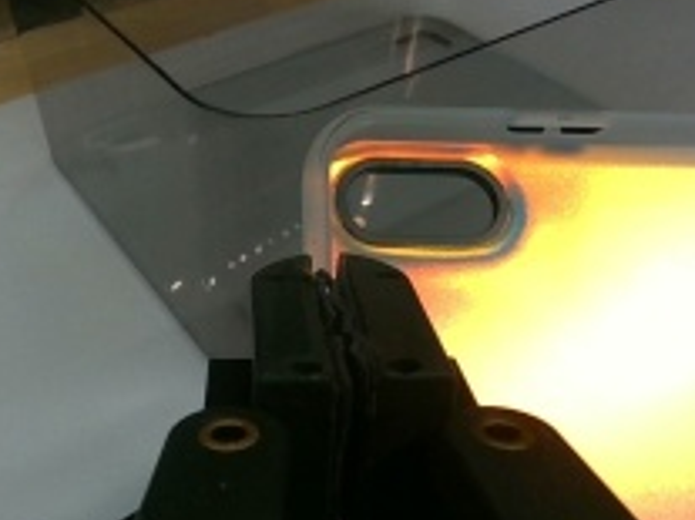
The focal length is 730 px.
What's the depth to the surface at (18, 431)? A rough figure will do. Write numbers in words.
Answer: Twenty centimetres
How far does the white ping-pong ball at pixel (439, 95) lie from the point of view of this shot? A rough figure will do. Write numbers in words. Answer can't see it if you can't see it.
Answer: can't see it
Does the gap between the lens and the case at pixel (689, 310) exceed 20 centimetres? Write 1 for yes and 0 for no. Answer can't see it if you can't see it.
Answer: 0
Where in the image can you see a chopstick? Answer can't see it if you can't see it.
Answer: can't see it
